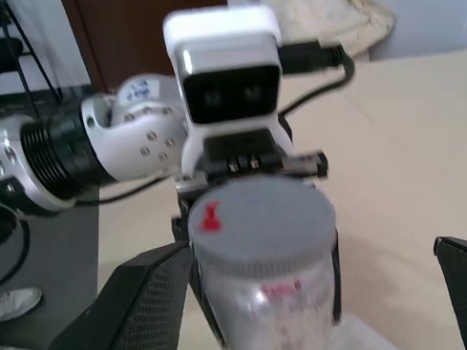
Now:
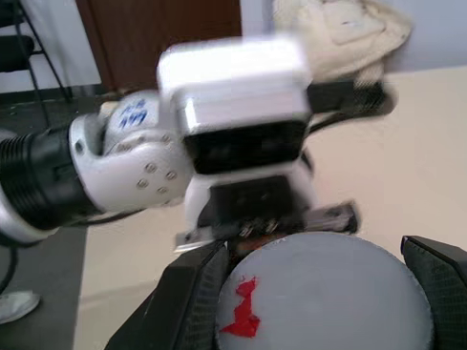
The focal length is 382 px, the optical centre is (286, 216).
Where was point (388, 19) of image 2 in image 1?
[372, 11]
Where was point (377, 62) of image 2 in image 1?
[363, 53]
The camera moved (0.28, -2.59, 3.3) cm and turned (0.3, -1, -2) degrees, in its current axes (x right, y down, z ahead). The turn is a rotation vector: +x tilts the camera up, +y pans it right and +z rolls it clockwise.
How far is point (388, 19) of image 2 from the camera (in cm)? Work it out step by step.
Same point in image 1: (372, 11)
Lens distortion: small
Corrected for the turn = (372, 11) rotated by (-0.3, 1, 2) degrees = (386, 16)
Disparity in y = 16 - 19 = -3 px, too small to triangulate
Depth by eye ≈ 104.7 cm
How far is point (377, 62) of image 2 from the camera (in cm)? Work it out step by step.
Same point in image 1: (363, 53)
Lens distortion: small
Corrected for the turn = (363, 53) rotated by (-0.3, 1, 2) degrees = (375, 58)
Disparity in y = 58 - 62 = -4 px, too small to triangulate
Depth by eye ≈ 109.4 cm
